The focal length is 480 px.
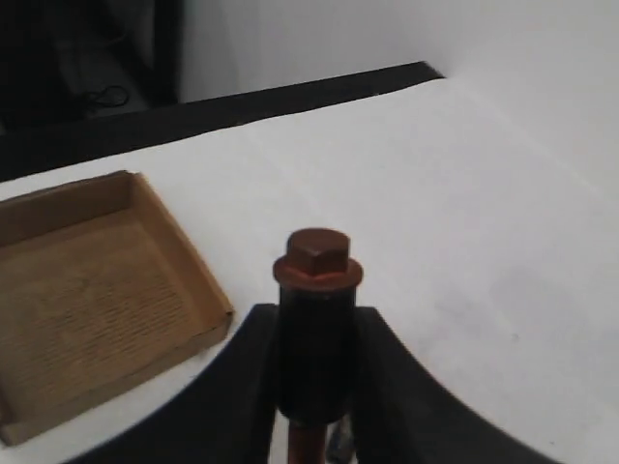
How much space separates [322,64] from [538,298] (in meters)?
0.674

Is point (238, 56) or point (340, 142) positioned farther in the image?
point (238, 56)

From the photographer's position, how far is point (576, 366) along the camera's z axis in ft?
1.406

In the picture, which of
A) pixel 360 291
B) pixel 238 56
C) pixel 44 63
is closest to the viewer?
pixel 360 291

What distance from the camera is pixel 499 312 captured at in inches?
17.65

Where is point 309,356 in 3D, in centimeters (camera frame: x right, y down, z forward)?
(0.0, 3.1, 10.2)

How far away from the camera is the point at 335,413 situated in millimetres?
108

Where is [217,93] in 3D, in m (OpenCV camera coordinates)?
(-0.269, -0.342, 1.384)

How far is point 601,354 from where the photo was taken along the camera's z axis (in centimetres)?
44.5

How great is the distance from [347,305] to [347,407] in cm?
2.6

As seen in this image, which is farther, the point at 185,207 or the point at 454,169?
the point at 454,169

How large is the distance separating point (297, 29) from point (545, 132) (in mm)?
571

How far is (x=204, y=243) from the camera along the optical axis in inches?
16.38

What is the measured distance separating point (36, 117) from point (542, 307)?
3.911ft

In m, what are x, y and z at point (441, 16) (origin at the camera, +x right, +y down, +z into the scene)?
(0.201, -0.298, 0.737)

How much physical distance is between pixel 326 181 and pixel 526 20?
0.367m

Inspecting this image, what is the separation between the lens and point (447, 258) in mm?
479

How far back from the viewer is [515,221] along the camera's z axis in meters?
0.547

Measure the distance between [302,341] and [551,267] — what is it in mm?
484

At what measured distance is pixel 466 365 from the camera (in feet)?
1.314

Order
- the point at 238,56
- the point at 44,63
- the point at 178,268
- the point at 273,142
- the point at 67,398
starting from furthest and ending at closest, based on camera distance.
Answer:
the point at 238,56
the point at 44,63
the point at 273,142
the point at 178,268
the point at 67,398

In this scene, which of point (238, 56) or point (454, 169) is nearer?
point (454, 169)

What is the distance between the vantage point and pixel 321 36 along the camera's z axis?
0.963 meters
